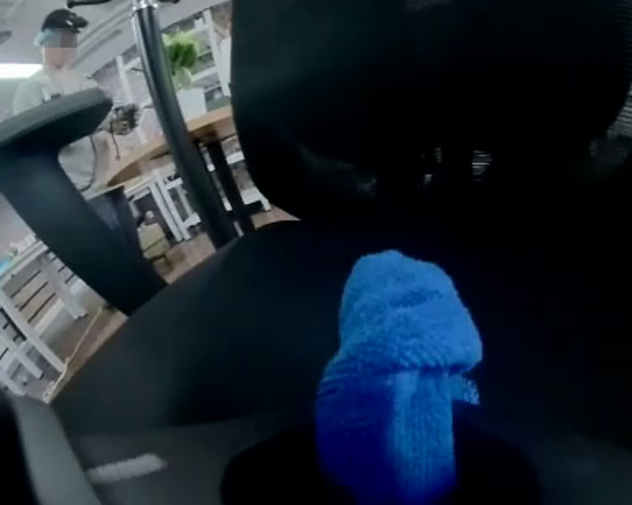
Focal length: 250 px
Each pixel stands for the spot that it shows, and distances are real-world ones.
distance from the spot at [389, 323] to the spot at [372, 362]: 1.4 cm
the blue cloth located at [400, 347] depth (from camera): 6.5 cm
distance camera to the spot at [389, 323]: 7.3 cm
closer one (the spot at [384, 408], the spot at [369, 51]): the spot at [384, 408]
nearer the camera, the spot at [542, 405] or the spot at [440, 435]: the spot at [440, 435]
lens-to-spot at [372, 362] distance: 6.5 cm
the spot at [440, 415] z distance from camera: 5.7 cm
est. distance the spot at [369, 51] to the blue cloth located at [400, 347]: 21.7 cm
